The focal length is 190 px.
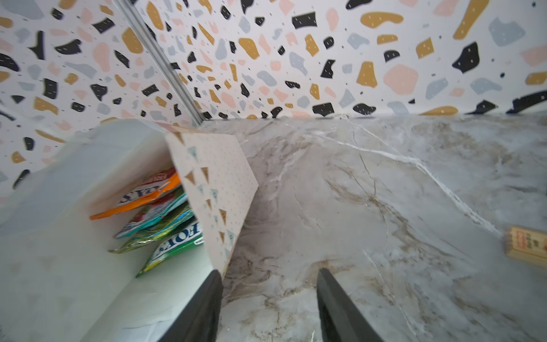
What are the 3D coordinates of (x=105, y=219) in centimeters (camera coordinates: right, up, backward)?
(-23.9, -6.7, -27.8)

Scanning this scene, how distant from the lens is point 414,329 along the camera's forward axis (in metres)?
0.190

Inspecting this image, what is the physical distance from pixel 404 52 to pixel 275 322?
461 millimetres

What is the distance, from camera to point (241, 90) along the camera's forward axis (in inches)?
23.83

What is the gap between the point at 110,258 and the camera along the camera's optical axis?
26.8 cm

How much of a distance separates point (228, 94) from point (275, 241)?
50.9cm

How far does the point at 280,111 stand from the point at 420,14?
0.357 metres

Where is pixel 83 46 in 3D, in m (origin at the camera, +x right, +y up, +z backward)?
(-0.511, 0.318, -0.525)

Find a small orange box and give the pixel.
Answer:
(526, 245)

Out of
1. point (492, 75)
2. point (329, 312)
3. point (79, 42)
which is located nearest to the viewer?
point (329, 312)

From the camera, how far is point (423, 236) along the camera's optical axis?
0.240 m

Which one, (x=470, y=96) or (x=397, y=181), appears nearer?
(x=397, y=181)

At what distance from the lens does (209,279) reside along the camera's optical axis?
8.4cm

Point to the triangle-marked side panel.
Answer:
(212,183)

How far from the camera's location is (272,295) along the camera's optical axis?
25.9 centimetres

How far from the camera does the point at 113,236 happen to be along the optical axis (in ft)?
0.928

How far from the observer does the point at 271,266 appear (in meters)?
0.286

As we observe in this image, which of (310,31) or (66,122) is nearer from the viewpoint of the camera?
(310,31)

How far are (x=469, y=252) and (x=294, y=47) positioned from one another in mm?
448
